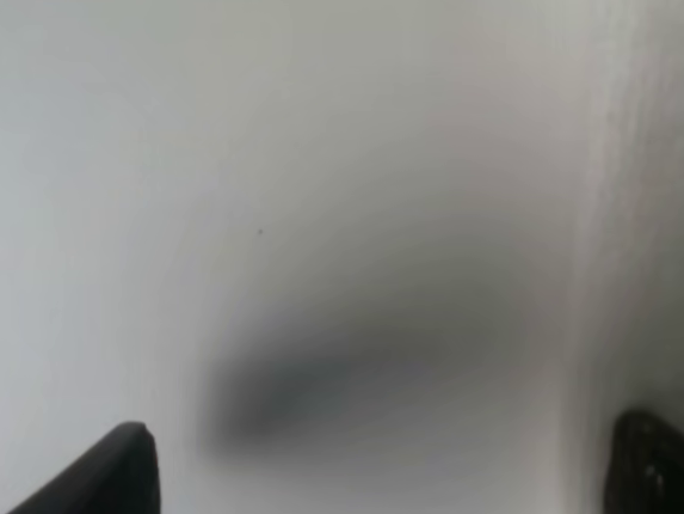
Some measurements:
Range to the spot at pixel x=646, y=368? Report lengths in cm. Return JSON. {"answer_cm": 11.8}
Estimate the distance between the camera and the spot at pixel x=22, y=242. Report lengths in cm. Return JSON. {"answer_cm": 12.6}
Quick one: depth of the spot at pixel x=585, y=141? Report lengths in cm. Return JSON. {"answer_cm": 11.6}
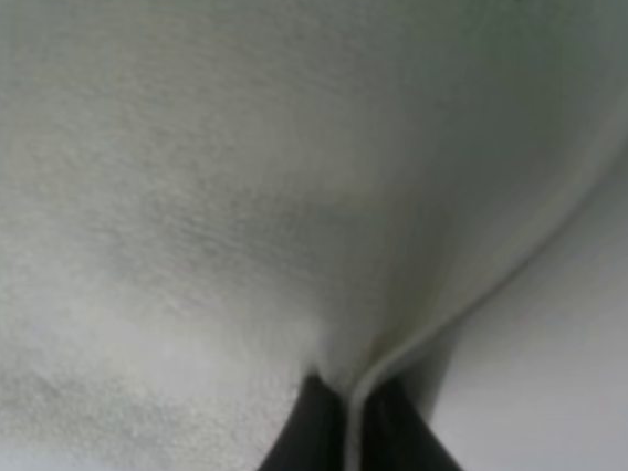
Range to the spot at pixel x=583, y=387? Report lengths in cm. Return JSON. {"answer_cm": 11.7}
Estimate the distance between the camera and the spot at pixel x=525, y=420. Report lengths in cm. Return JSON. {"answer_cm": 12.2}
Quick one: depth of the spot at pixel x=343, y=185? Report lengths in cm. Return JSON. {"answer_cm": 10.8}
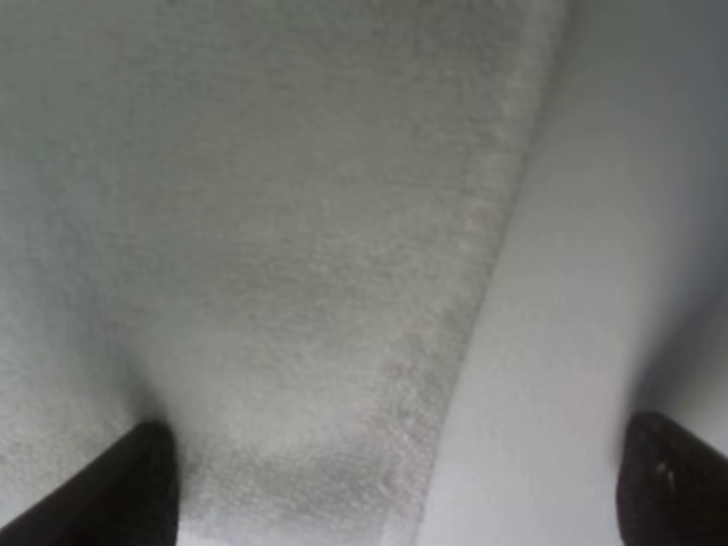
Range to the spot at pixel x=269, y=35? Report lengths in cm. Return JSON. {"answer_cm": 9.4}
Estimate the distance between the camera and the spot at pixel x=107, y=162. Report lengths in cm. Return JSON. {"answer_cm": 10.4}
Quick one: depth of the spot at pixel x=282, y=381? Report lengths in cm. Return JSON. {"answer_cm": 11.8}
